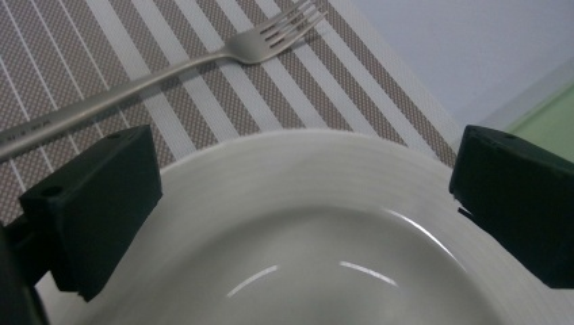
(1) closest to cam between the plate located at x=322, y=179 and the surface at x=69, y=172?
Solution: The surface at x=69, y=172.
(2) What's the range from the camera to the surface at x=496, y=218?
Solution: 7.7cm.
(3) Which of the surface at x=542, y=233 and the surface at x=228, y=20 is at the greater distance from the camera?
Solution: The surface at x=228, y=20.
(4) In the actual world, the plate located at x=322, y=179 is how far from the surface at x=542, y=233?
Solution: 7.2cm.
(5) Is the surface at x=428, y=304 less than 30cm away from where the picture was taken?
Solution: Yep.
(6) In this picture, how far from the camera is the surface at x=520, y=312?
Solution: 11.7cm.
(7) Let me know whether the surface at x=317, y=187 is farther from the camera than 30cm.
Solution: Nope.
